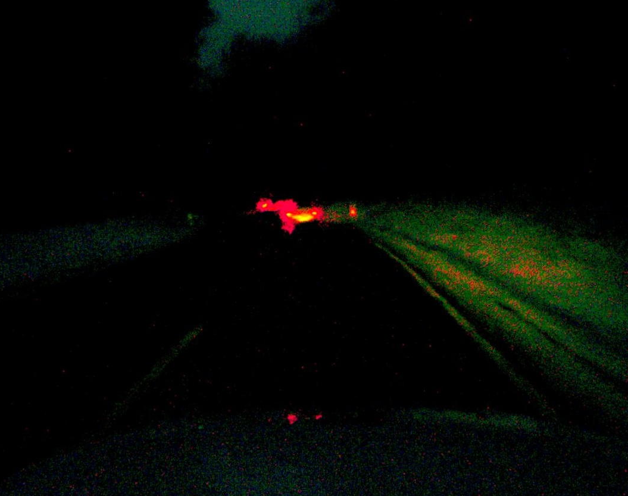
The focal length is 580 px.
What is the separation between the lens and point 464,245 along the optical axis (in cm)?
1412

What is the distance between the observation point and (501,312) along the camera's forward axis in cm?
696

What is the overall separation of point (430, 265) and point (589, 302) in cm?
470

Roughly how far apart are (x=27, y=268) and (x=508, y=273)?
8911 mm

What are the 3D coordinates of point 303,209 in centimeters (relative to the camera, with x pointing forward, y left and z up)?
(2741, 49, 177)

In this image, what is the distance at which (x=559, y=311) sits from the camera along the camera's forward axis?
685 centimetres

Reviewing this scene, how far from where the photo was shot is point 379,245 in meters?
16.5

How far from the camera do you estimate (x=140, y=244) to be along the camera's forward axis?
17876mm

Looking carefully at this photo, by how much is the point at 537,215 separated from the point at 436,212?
32.2 ft

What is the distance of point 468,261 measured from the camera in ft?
39.3

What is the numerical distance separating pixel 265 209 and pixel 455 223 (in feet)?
94.3

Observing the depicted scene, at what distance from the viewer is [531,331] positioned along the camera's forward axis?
235 inches

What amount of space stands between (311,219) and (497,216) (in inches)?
526

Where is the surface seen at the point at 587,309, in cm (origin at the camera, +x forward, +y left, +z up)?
(683, -324, -72)

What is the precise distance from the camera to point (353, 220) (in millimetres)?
31023

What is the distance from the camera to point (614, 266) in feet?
25.7

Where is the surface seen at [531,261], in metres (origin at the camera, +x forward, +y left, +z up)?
(10.11, -3.83, -0.23)

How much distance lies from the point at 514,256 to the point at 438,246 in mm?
3807
